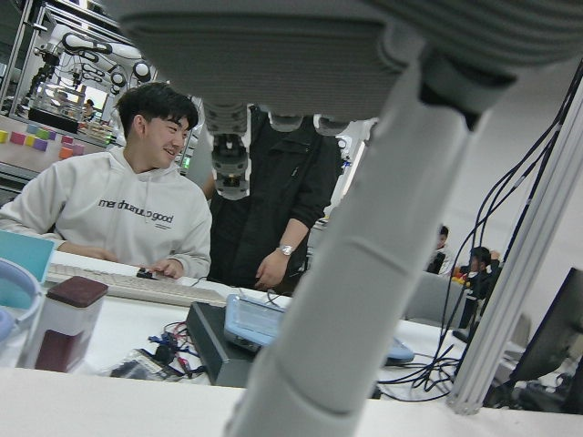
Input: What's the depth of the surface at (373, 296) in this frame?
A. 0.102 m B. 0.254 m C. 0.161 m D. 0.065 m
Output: D. 0.065 m
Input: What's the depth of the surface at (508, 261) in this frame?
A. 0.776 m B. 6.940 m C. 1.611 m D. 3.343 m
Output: A. 0.776 m
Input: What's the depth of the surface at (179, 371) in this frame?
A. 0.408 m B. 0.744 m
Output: B. 0.744 m
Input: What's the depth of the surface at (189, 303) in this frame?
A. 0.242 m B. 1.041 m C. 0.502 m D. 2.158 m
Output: B. 1.041 m
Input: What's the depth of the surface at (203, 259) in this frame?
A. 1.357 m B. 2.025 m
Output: A. 1.357 m
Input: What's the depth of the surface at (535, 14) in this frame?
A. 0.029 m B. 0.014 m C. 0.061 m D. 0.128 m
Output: C. 0.061 m
